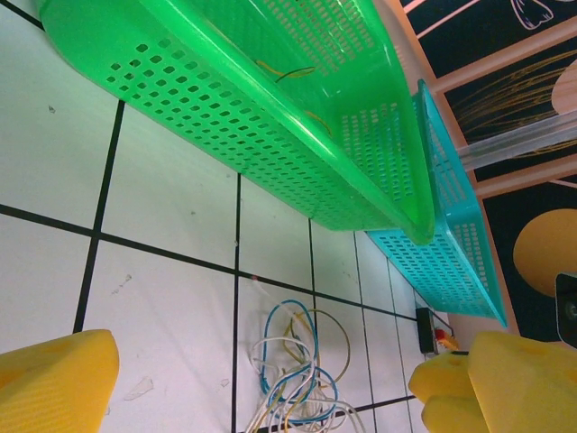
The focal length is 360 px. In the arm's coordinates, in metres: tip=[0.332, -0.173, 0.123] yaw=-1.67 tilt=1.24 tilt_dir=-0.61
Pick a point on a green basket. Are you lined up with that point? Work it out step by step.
Green basket: pixel (325, 134)
Where the gripper would land, going straight down: (74, 372)
Offset right in the picture ≈ 0.043 m
Offset up in the picture ≈ 0.111 m
Picture right, in the arm's axes = (cos(yaw), sin(yaw)) = (cos(-1.67), sin(-1.67)) = (-0.099, -0.995)
Picture up, in the arm's axes = (-sin(yaw), cos(yaw)) = (0.995, -0.099)
Move = offset right × picture right + offset up × picture up = 0.043 × (-0.099, -0.995) + 0.111 × (0.995, -0.099) = (0.106, -0.054) m
Target = tip + move = (0.332, -0.173) + (0.106, -0.054) = (0.438, -0.227) m
Length of the move = √(0.106² + (-0.054)²) = 0.119 m
Lined up (within 0.02 m)? 0.119 ≥ 0.02, so no
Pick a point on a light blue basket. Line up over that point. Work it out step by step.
Light blue basket: pixel (452, 270)
Where the gripper would land, going straight down: (74, 372)
Offset right in the picture ≈ 0.398 m
Offset up in the picture ≈ 0.151 m
Picture right, in the arm's axes = (cos(yaw), sin(yaw)) = (cos(-1.67), sin(-1.67)) = (-0.099, -0.995)
Picture up, in the arm's axes = (-sin(yaw), cos(yaw)) = (0.995, -0.099)
Move = offset right × picture right + offset up × picture up = 0.398 × (-0.099, -0.995) + 0.151 × (0.995, -0.099) = (0.111, -0.411) m
Target = tip + move = (0.332, -0.173) + (0.111, -0.411) = (0.443, -0.584) m
Length of the move = √(0.111² + (-0.411)²) = 0.426 m
Lined up before the move (within 0.02 m)? 0.426 ≥ 0.02, so no
